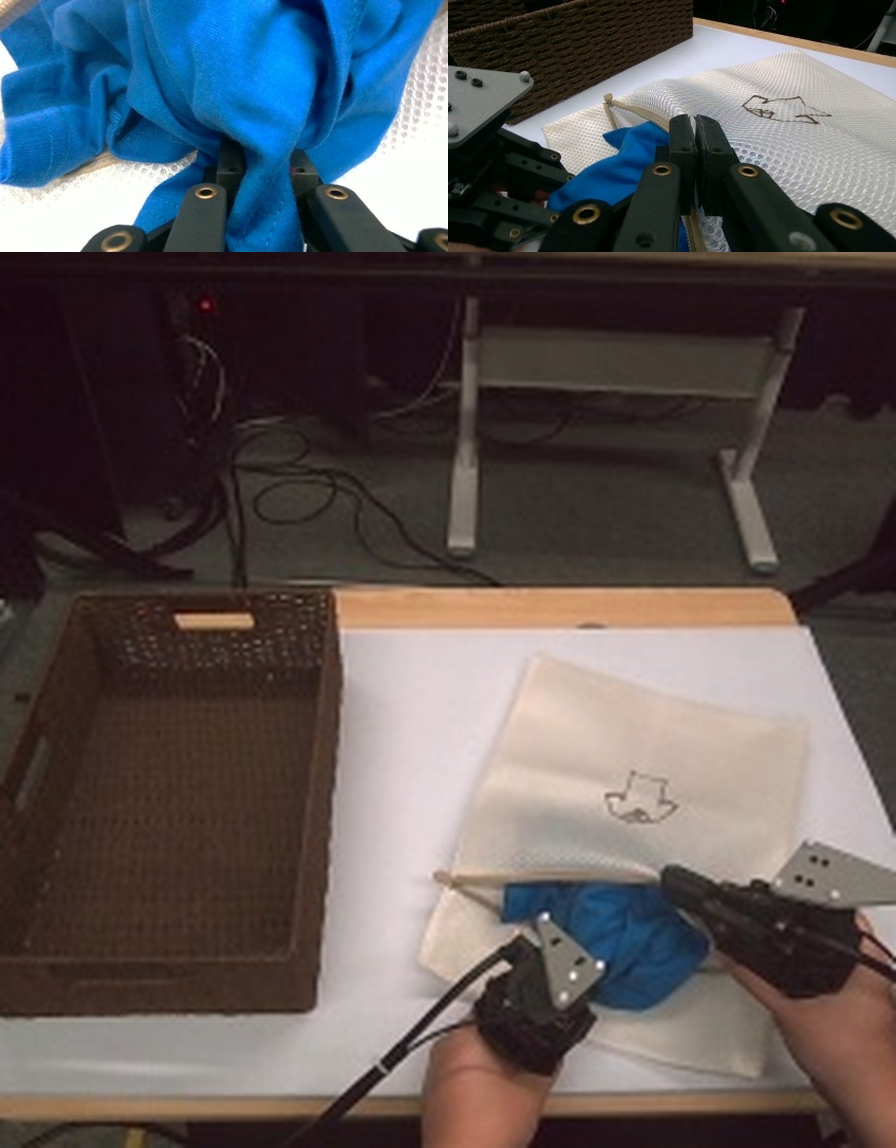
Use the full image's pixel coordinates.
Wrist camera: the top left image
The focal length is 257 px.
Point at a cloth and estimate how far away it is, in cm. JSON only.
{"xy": [247, 88], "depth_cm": 7.4}
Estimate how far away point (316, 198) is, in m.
0.071
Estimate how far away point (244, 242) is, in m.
0.073
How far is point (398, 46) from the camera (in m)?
0.099
